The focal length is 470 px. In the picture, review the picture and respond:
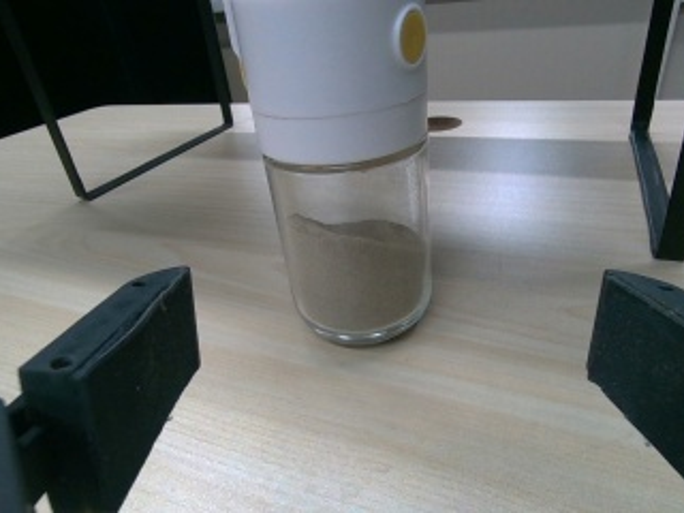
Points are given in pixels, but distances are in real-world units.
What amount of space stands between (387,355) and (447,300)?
0.192ft

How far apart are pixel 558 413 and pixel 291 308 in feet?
0.484

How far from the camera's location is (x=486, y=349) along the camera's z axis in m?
0.233

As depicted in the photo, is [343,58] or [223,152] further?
[223,152]

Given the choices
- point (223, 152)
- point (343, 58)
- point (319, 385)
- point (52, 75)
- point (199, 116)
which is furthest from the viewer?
point (52, 75)

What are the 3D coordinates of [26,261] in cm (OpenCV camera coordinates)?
(-24.2, 0.4, 35.7)

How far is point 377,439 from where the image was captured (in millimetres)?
190

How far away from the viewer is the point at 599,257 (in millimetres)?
288

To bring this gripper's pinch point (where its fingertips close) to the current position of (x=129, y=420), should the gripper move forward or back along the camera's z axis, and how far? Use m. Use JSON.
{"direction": "back", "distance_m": 0.041}

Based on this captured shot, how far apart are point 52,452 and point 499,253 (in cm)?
28.1

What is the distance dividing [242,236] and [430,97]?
1.307 m

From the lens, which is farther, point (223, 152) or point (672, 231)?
point (223, 152)

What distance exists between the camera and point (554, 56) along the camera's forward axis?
50.39 inches

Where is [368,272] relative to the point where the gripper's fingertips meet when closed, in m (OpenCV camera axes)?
(0.002, -0.001, 0.100)

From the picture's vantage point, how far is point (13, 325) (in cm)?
28.2

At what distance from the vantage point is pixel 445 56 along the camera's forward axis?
56.00 inches

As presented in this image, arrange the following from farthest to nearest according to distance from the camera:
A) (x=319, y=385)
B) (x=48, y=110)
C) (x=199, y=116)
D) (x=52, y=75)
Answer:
(x=52, y=75), (x=199, y=116), (x=48, y=110), (x=319, y=385)

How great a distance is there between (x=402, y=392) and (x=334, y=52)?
14.7 cm

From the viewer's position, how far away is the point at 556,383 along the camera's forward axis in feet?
0.689

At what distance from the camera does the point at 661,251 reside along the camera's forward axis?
270mm

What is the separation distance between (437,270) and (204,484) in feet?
0.588

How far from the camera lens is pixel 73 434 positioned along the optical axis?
6.3 centimetres

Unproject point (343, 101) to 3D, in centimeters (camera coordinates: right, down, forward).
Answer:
(0.1, -5.6, 16.8)

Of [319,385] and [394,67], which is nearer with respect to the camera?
[394,67]

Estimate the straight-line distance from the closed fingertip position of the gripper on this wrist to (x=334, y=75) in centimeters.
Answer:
9.0

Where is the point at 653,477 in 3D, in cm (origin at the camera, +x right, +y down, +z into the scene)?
(11.2, 8.0, 16.4)

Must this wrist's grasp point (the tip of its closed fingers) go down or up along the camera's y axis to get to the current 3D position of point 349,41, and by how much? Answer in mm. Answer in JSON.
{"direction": "up", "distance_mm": 82}
